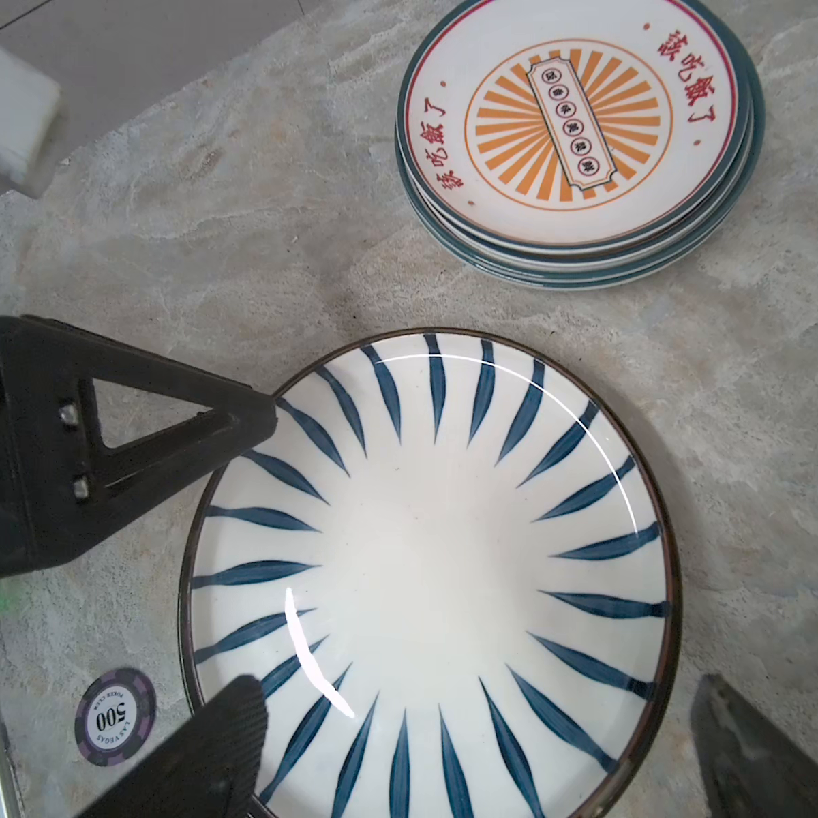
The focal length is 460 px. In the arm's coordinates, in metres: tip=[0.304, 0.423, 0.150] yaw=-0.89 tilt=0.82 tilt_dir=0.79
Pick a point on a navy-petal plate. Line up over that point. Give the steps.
Navy-petal plate: at (431, 554)
Spot straight below the gripper: (489, 658)
Error right in the image ≈ -0.026 m
Error up in the image ≈ 0.042 m
Image right, in the arm's axes = (cos(yaw), sin(yaw)) = (cos(-0.89), sin(-0.89)) = (0.629, -0.777)
Image up, in the arm's axes = (-sin(yaw), cos(yaw)) = (0.777, 0.629)
Move = error right × image right + error up × image up = -0.026 × (0.629, -0.777) + 0.042 × (0.777, 0.629) = (0.016, 0.047) m
Target = tip + move = (0.304, 0.423) + (0.016, 0.047) = (0.320, 0.470) m
Length of the move = √(0.016² + 0.047²) = 0.050 m
Lined up already (within 0.02 m)? 0.050 ≥ 0.02, so no
